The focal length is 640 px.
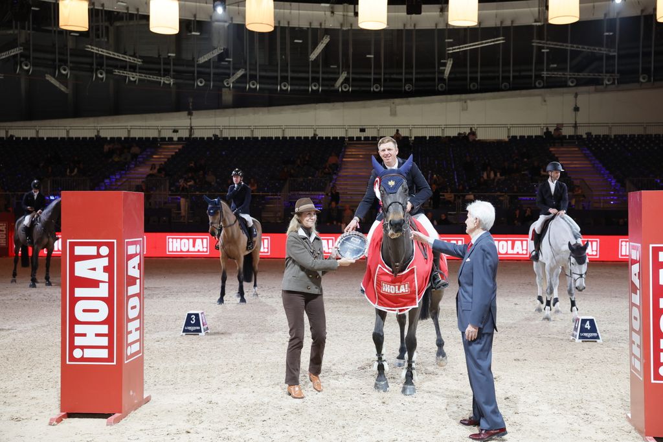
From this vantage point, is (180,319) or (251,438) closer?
(251,438)

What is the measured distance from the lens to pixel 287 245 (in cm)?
666

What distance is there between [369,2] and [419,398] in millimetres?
8666

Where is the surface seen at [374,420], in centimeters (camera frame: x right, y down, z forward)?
(39, 180, 580)

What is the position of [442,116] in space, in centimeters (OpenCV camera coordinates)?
(588, -551, 3406)

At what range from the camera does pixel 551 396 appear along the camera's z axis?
6.55 meters

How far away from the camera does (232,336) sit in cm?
962

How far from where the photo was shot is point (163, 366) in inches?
305

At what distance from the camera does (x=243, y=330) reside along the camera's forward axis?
32.9ft

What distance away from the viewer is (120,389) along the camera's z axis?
5.70 metres

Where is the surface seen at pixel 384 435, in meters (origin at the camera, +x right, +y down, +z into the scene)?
(0.44, 1.79, 5.38)

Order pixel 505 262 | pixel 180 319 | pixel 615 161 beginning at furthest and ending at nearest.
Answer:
pixel 615 161, pixel 505 262, pixel 180 319

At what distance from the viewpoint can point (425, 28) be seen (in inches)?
1314

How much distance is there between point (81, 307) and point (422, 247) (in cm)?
346

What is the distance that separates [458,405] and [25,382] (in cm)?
463

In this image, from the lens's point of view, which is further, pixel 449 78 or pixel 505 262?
pixel 449 78

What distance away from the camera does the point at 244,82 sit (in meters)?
32.2

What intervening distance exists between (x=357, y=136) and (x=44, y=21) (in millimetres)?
16151

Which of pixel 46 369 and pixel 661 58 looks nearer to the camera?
pixel 46 369

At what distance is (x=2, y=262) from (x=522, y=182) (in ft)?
61.1

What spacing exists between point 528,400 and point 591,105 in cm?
3005

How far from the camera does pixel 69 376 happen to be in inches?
225

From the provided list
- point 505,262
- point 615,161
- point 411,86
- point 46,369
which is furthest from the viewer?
point 411,86
